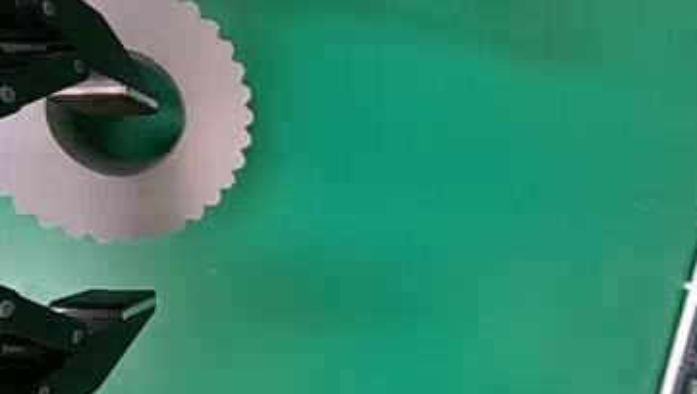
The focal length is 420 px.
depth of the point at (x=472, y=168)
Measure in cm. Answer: 30.1 centimeters
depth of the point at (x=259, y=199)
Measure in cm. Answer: 24.7 centimeters
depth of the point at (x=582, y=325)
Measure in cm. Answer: 38.1 centimeters
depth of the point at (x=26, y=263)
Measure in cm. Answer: 20.9 centimeters
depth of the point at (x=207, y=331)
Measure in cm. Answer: 24.9 centimeters
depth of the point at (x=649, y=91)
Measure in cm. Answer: 35.5 centimeters
